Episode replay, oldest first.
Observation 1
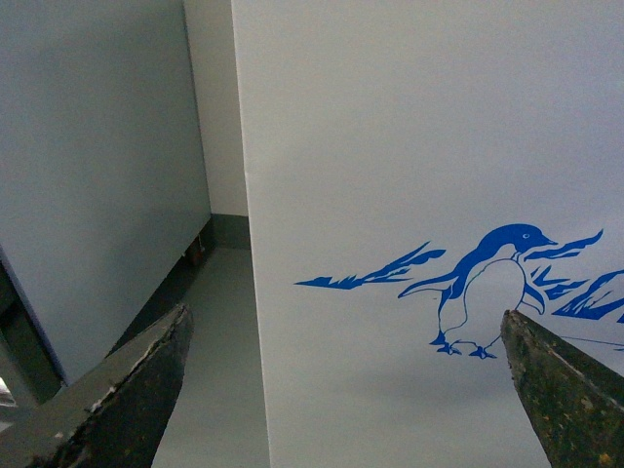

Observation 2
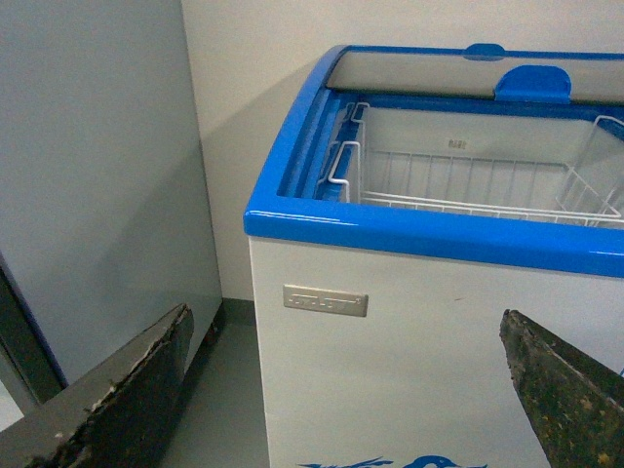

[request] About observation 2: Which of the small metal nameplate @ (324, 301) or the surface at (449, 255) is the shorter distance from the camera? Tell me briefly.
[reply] The surface at (449, 255), by the look of it.
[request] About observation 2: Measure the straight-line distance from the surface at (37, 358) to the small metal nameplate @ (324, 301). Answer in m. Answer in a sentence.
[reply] It comes to 0.420 meters.
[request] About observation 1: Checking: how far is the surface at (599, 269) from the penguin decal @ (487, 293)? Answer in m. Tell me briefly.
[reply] 0.075 meters or so.
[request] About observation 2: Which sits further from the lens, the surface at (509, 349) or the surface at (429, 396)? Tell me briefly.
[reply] Farther: the surface at (429, 396)
